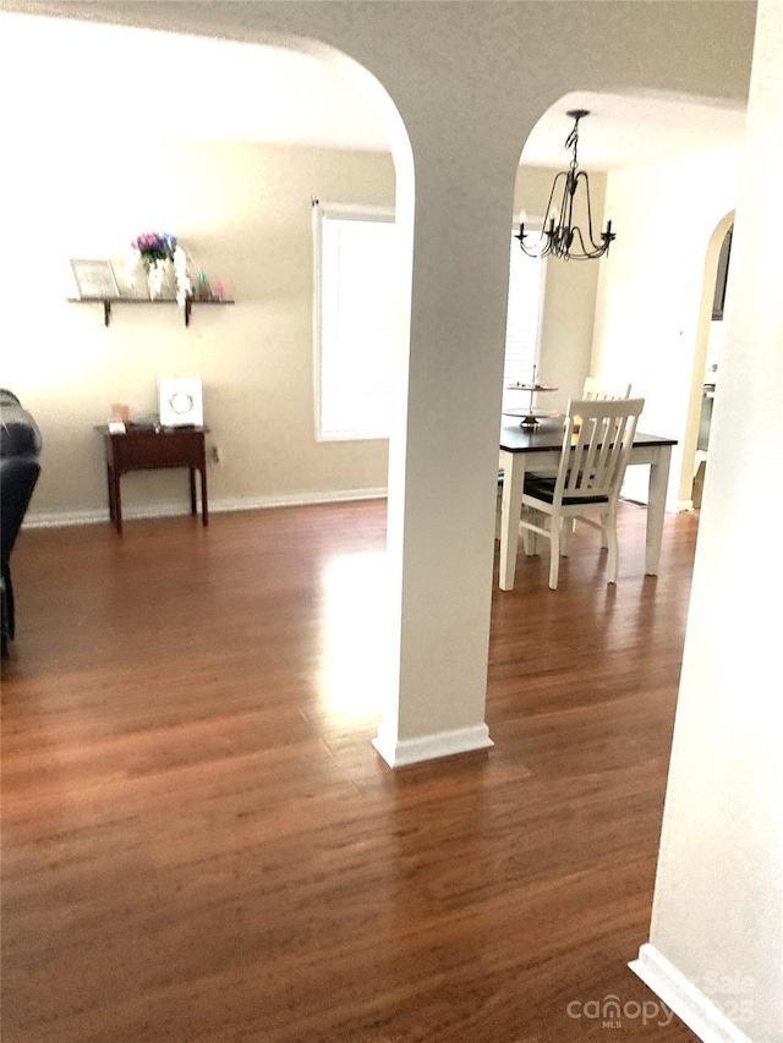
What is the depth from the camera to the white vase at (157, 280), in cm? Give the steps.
Opposite edges: (157, 260), (153, 300)
Actual size across the view ≈ 26.1 cm
Size in the image = sqrt((157 - 153)^2 + (300 - 260)^2) = 40 px
Focal length ≈ 820 px
Depth = focal length * actual size / size in the image = 820 * 26.1 / 40 = 535.0 cm
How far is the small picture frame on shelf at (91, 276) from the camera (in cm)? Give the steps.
Opposite edges: (73, 279), (116, 279)
Actual size across the view ≈ 27.6 cm
Size in the image = 116 - 73 = 43 px
Depth = focal length * actual size / size in the image = 820 * 27.6 / 43 = 526.3 cm
